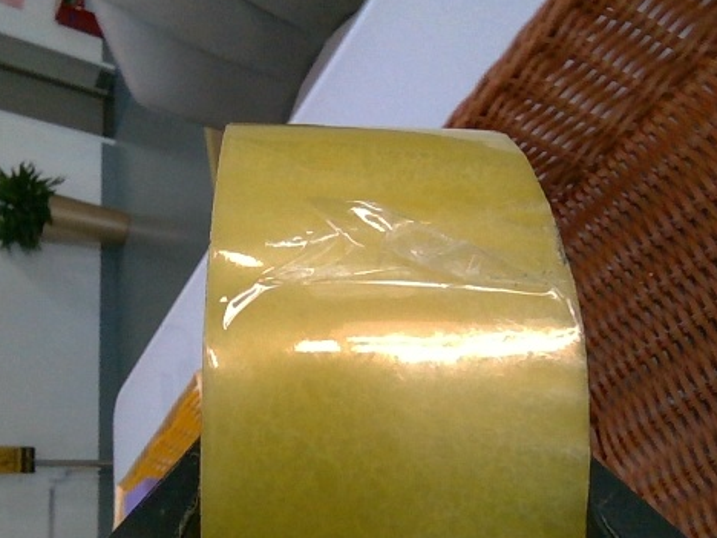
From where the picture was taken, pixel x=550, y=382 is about 3.0 inches away.
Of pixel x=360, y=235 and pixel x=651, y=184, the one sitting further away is pixel x=651, y=184.
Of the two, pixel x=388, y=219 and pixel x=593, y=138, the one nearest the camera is pixel x=388, y=219.
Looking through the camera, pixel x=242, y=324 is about 2.9 inches away.
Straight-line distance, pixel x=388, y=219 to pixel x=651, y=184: 8.6 inches.
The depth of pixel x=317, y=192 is 3.4 inches.
